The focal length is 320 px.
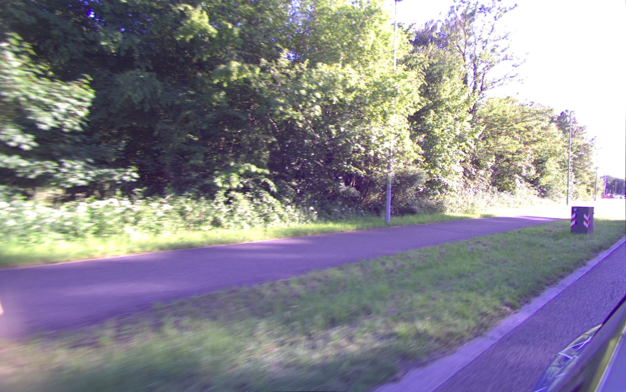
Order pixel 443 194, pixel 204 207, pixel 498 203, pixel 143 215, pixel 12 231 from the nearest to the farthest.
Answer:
pixel 12 231, pixel 143 215, pixel 204 207, pixel 443 194, pixel 498 203

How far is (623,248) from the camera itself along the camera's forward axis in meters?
9.28

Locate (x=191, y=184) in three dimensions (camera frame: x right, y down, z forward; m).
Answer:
(-3.51, -0.23, 9.67)

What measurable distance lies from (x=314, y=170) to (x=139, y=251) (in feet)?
27.9

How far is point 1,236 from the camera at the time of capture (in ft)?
19.9

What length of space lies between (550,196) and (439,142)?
28407mm

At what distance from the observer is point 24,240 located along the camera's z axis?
6271mm

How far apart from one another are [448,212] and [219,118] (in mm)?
12919

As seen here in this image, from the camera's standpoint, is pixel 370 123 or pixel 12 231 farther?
pixel 370 123

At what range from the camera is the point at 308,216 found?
11077 millimetres

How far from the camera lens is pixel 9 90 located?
621cm

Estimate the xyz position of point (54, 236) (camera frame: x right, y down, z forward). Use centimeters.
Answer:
(-518, 86, 659)

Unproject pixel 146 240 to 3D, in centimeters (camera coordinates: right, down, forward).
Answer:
(-364, 103, 723)

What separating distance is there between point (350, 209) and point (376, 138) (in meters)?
3.45

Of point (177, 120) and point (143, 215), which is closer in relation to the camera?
point (143, 215)

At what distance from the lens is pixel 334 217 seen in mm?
12011

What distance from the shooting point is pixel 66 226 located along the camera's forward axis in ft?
22.4

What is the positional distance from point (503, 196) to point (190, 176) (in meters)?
23.1

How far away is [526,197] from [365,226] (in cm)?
2303

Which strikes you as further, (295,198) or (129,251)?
(295,198)

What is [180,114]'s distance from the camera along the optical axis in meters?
10.8

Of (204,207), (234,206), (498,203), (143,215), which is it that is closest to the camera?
(143,215)

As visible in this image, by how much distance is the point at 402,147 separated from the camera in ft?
41.2
